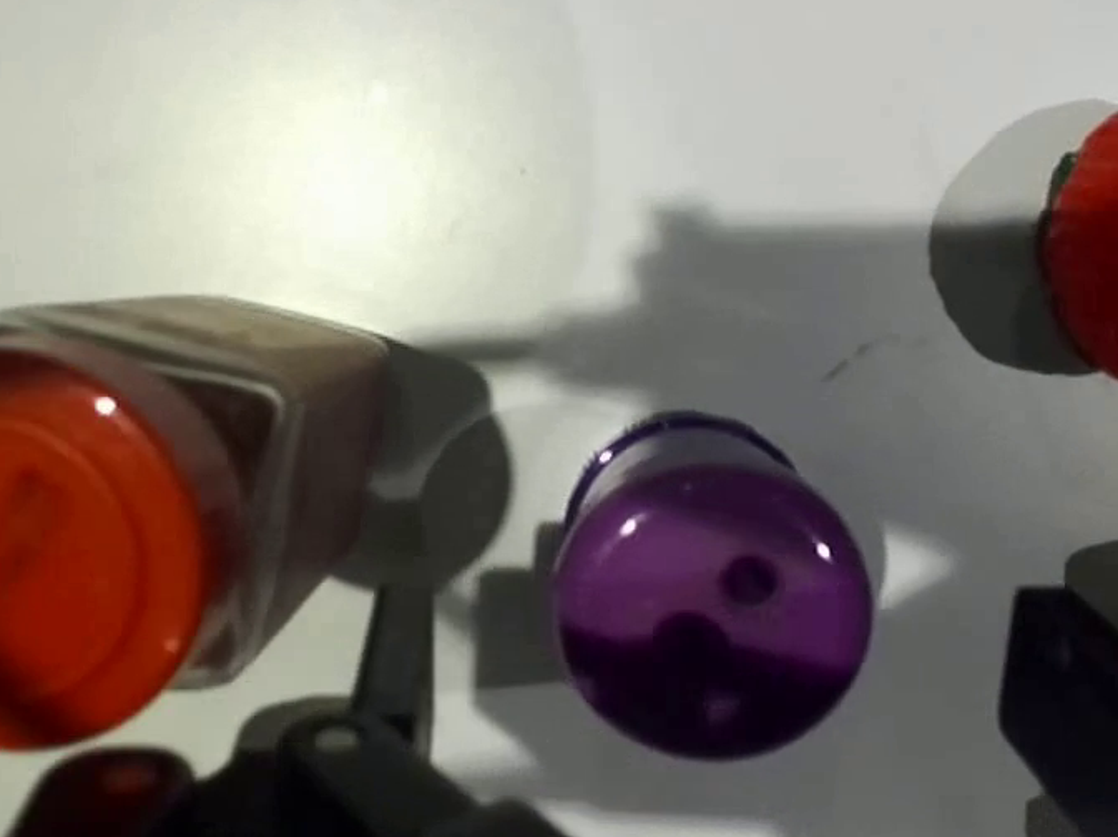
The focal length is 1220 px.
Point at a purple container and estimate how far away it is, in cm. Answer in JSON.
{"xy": [710, 598], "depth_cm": 16.9}
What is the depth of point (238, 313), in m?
0.206
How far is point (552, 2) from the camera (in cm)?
21.5
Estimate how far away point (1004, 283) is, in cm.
21.6
